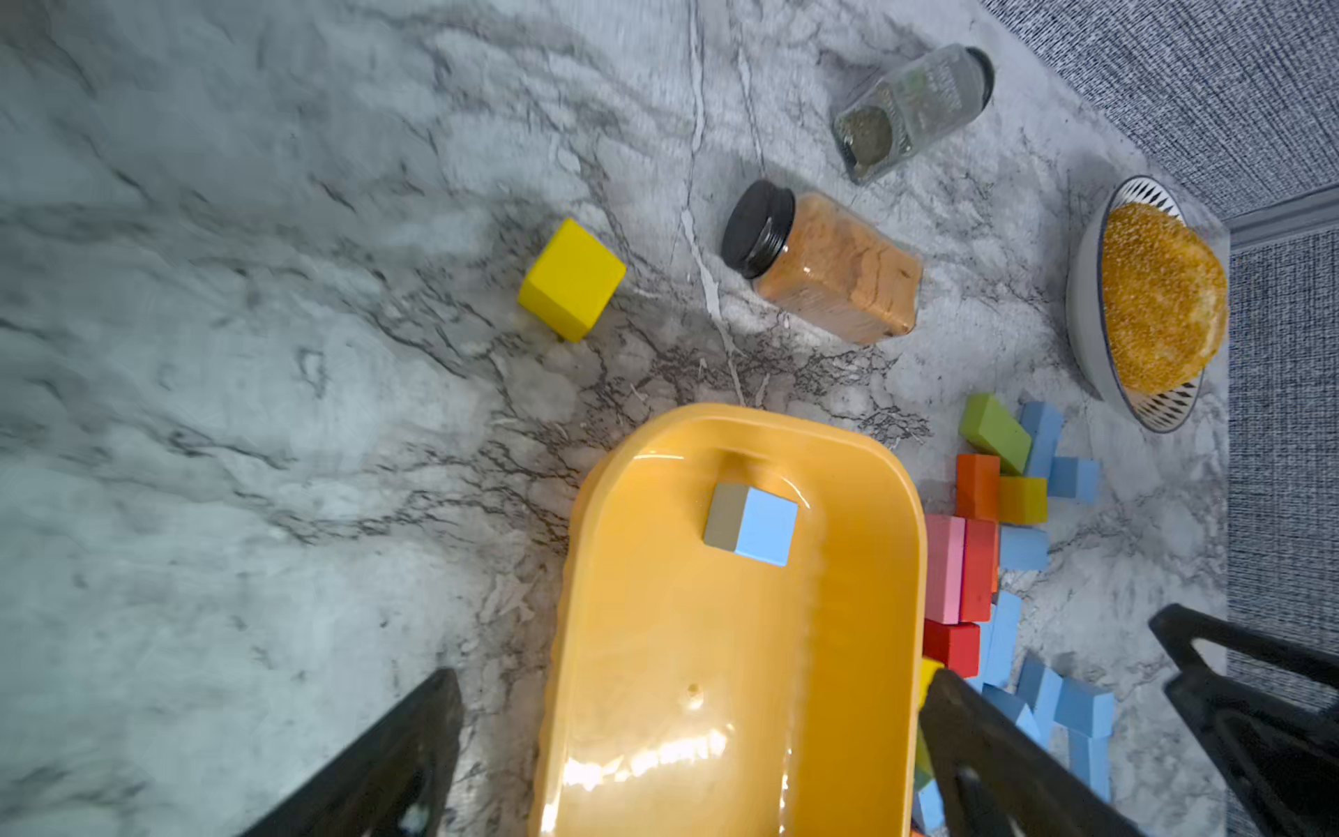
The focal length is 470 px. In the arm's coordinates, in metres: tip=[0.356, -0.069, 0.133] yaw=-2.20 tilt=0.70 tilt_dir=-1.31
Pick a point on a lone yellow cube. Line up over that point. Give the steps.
Lone yellow cube: at (573, 280)
Going straight down, the gripper lands at: (552, 567)
Offset right in the image ≈ 0.000 m
Offset up in the image ≈ 0.107 m
Image right, in the arm's axes = (cos(yaw), sin(yaw)) = (cos(-2.20), sin(-2.20)) = (-0.589, -0.808)
Image up, in the arm's axes = (-sin(yaw), cos(yaw)) = (0.808, -0.589)
Move = offset right * image right + offset up * image up = 0.000 * (-0.589, -0.808) + 0.107 * (0.808, -0.589) = (0.086, -0.063) m
Target = tip + move = (0.356, -0.069) + (0.086, -0.063) = (0.442, -0.132) m
Length of the move = sqrt(0.086^2 + (-0.063)^2) = 0.107 m
Lined up already (within 0.02 m)? 0.107 >= 0.02, so no
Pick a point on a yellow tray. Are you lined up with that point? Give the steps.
Yellow tray: at (723, 653)
Going straight down, the gripper lands at: (552, 567)
Offset right in the image ≈ 0.083 m
Offset up in the image ≈ -0.047 m
Image right, in the arm's axes = (cos(yaw), sin(yaw)) = (cos(-2.20), sin(-2.20)) = (-0.589, -0.808)
Image up, in the arm's axes = (-sin(yaw), cos(yaw)) = (0.808, -0.589)
Move = offset right * image right + offset up * image up = 0.083 * (-0.589, -0.808) + (-0.047) * (0.808, -0.589) = (-0.087, -0.039) m
Target = tip + move = (0.356, -0.069) + (-0.087, -0.039) = (0.269, -0.108) m
Length of the move = sqrt((-0.087)^2 + (-0.039)^2) = 0.095 m
Lined up (within 0.02 m)? 0.095 >= 0.02, so no
